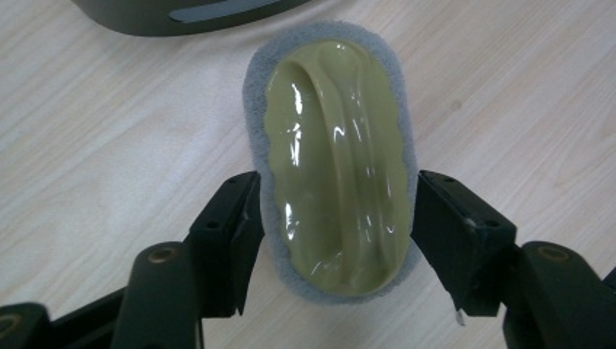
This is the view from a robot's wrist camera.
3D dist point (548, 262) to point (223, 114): 14 cm
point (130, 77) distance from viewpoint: 15 cm
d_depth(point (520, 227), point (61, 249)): 4 cm
